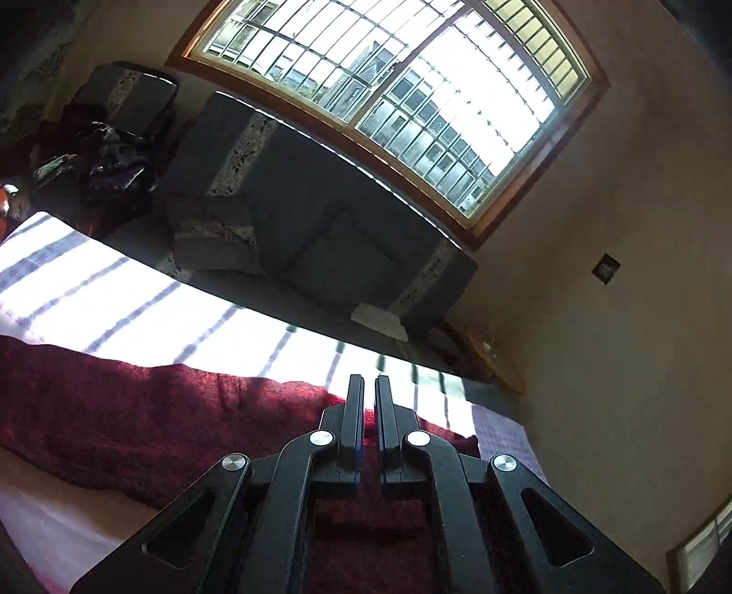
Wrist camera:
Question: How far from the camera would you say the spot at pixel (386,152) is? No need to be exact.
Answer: 51 in from the camera.

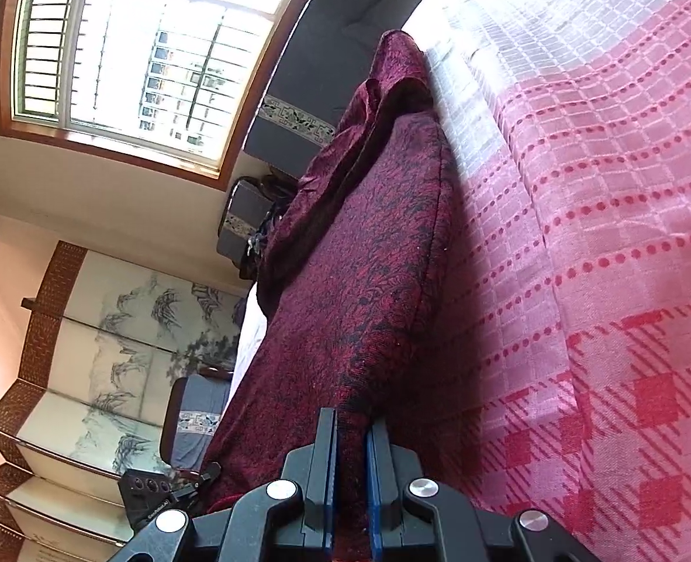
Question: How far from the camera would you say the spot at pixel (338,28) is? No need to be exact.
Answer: 44 in from the camera.

